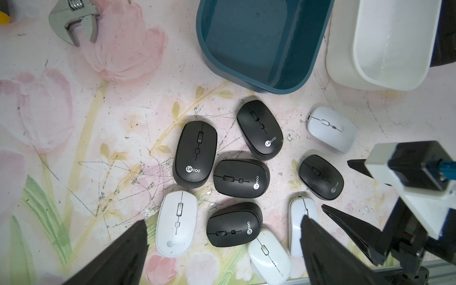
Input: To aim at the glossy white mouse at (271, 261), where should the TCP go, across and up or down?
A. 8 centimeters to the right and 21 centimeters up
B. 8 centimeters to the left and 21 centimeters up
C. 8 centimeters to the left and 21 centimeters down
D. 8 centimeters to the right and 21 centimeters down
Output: D
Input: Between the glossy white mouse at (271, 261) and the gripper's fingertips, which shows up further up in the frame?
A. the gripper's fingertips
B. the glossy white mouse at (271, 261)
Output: A
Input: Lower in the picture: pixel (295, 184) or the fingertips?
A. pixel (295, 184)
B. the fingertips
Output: B
